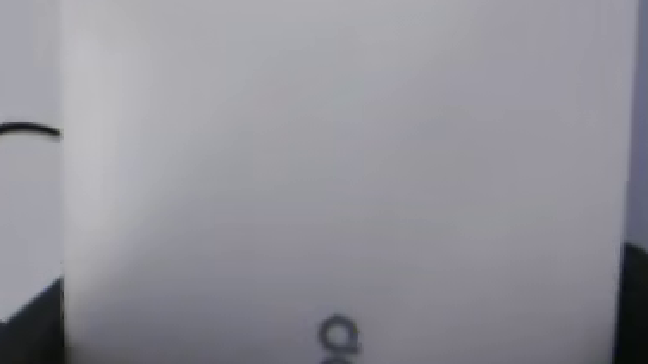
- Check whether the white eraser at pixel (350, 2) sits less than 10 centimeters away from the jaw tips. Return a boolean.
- True
